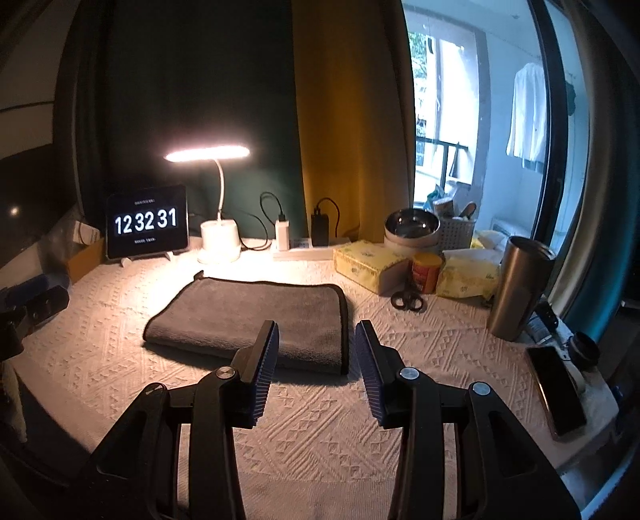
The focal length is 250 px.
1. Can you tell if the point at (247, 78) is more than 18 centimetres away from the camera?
yes
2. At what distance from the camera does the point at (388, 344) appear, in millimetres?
Approximately 325 millimetres.
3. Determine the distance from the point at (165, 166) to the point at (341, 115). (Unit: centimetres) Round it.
My estimate is 47 centimetres.
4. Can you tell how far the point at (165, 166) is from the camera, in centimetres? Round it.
About 54 centimetres.
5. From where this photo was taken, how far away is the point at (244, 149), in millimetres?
About 384 millimetres from the camera.
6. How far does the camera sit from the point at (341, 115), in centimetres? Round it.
Close to 47 centimetres.
